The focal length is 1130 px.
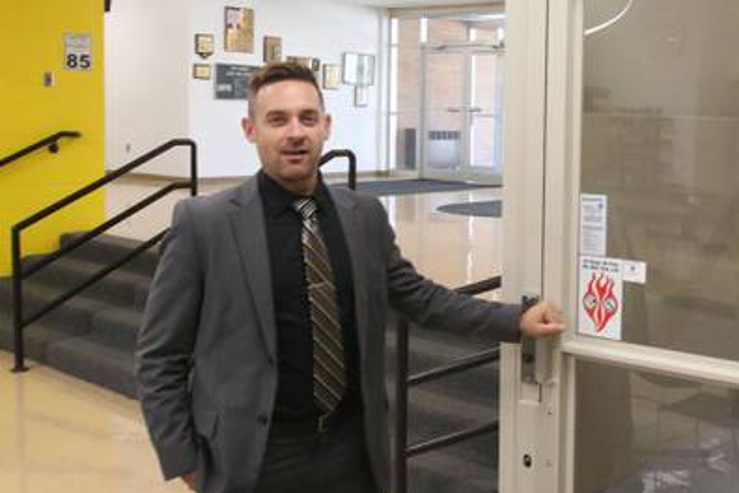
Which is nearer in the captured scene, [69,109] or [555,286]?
[555,286]

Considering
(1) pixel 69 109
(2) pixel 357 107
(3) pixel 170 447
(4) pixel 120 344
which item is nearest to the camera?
(3) pixel 170 447

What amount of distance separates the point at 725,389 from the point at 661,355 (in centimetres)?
16

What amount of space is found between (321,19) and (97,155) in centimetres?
718

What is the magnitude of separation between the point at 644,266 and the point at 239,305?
0.88 m

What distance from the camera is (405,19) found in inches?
648

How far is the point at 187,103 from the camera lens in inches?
546

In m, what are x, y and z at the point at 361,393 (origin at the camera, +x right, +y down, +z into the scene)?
(-0.02, 0.31, 2.34)

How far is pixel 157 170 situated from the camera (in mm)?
14366

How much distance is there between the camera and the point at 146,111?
14.5 meters

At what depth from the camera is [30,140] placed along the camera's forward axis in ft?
27.2

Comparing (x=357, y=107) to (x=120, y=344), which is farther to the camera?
(x=357, y=107)

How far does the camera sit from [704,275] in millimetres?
2416

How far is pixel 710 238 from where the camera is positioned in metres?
2.42

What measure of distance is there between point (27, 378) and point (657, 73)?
4.94 metres

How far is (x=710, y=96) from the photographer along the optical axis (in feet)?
8.00

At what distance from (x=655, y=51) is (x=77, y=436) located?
3808mm

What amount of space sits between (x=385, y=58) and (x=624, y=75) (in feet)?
46.4

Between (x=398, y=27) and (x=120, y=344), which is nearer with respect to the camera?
(x=120, y=344)

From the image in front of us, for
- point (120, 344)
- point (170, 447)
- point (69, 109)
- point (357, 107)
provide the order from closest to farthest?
point (170, 447), point (120, 344), point (69, 109), point (357, 107)

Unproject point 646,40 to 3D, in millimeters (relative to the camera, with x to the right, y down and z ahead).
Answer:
(603, -446, 2463)

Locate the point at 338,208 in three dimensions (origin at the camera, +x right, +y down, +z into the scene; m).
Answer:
(-0.06, -0.08, 2.40)

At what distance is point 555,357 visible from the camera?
2531mm
